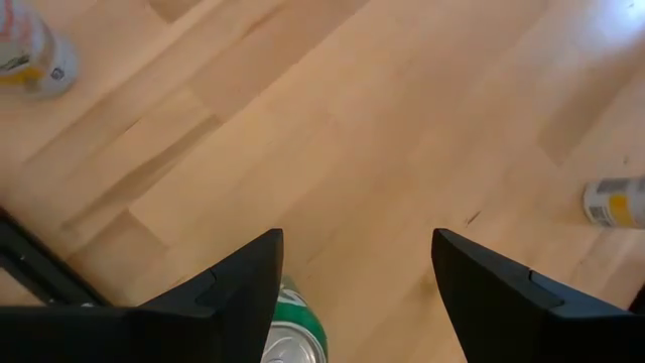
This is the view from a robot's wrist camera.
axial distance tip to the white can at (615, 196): 22.3cm.
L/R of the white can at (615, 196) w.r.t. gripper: Right.
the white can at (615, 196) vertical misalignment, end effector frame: Down by 7.3cm.
